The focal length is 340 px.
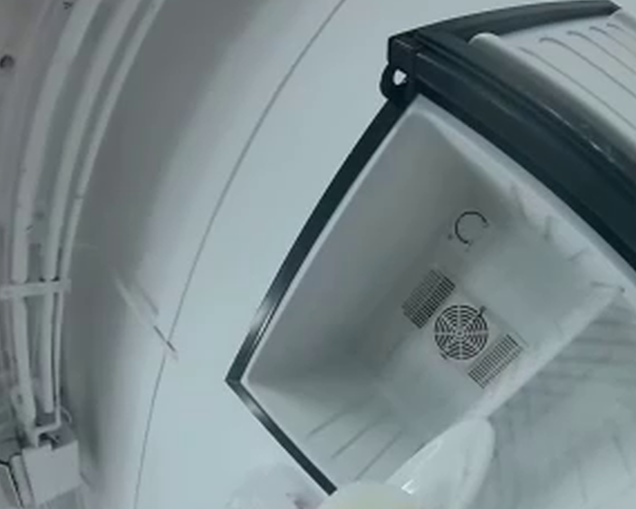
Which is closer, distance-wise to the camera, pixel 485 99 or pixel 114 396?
pixel 485 99

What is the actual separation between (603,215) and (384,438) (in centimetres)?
39.5

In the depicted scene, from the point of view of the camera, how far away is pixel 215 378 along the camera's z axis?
149.4 cm

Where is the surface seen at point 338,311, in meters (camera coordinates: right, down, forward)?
(0.025, 0.075, 0.457)

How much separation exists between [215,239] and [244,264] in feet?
0.64

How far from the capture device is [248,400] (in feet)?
1.33

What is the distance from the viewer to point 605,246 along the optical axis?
191 mm

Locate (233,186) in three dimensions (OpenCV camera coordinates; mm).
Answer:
(-330, -268, 1402)

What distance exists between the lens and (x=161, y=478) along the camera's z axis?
193.1 centimetres

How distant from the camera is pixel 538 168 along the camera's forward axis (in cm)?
21.5

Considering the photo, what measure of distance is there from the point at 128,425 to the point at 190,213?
5.285ft

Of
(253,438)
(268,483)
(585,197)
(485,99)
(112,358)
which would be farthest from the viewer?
(112,358)

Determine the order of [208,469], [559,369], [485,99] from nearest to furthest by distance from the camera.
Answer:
[485,99]
[559,369]
[208,469]

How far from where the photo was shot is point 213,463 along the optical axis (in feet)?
5.11

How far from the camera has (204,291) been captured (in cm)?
151.2

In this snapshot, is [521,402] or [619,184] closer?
[619,184]

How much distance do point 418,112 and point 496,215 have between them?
8.26 inches

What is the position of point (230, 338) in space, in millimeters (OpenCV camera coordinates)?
(-372, 332, 1420)

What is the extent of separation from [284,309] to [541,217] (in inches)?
10.80

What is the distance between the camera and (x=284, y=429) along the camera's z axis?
0.37 m

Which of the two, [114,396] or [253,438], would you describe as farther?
[114,396]

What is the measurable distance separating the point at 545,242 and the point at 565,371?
0.18m

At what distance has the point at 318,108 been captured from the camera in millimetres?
1185
